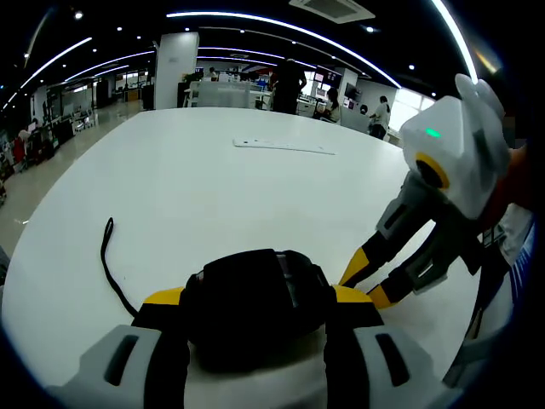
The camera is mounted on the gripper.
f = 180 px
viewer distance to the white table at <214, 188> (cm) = 25
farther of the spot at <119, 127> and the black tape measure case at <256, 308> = spot at <119, 127>
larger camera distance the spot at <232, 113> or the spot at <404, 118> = spot at <404, 118>
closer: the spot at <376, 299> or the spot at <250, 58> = spot at <376, 299>
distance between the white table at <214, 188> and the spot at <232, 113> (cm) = 61
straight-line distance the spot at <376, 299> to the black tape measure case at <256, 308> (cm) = 11
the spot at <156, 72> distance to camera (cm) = 322
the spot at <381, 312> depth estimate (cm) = 14
